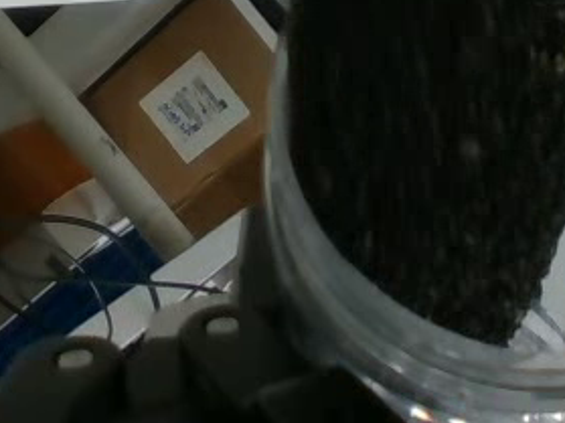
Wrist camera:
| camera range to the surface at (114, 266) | 54.0 inches |
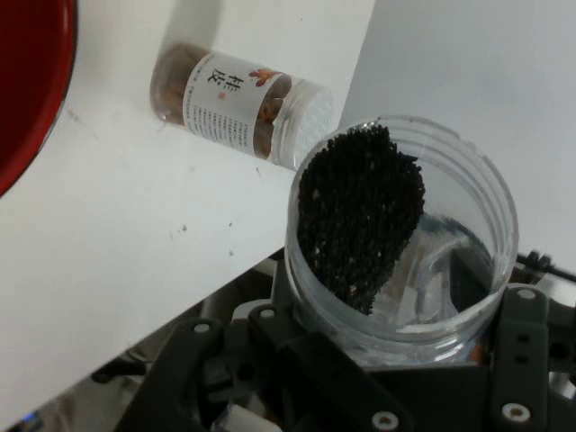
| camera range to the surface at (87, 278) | 16.0 inches |
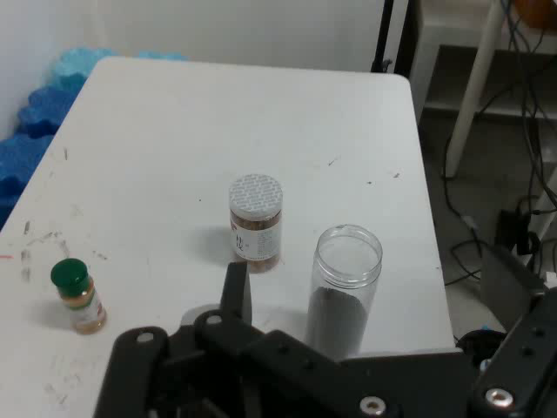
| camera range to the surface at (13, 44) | 38.3 inches |
